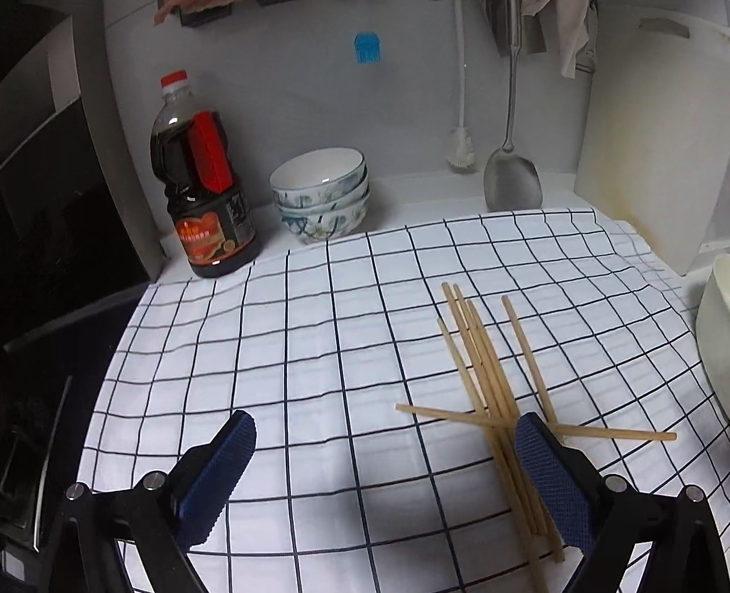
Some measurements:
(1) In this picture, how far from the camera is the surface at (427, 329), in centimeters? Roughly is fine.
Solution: 28 cm.
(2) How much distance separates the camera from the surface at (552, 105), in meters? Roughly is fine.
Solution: 0.40 m.
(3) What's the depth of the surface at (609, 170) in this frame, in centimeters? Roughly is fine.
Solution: 40 cm.
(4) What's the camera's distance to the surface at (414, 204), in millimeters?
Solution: 478 mm.
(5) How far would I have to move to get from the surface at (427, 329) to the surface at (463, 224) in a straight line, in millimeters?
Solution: 162 mm.
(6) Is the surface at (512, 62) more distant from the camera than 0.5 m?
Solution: No.
